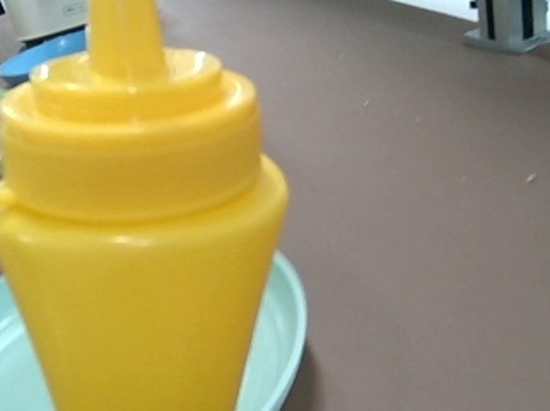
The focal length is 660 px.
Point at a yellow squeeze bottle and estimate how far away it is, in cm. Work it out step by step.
Pixel: (134, 231)
Edge pixels: (8, 278), (283, 186)
Size in pixels = √((283 - 8)² + (278 - 186)²) = 290 px
Actual size ≈ 3.8 cm
Distance from the camera = focal length · actual size / size in pixels = 660 · 3.8 / 290 = 8.6 cm
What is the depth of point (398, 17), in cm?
69.5
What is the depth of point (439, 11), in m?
0.71
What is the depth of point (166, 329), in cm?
8.4
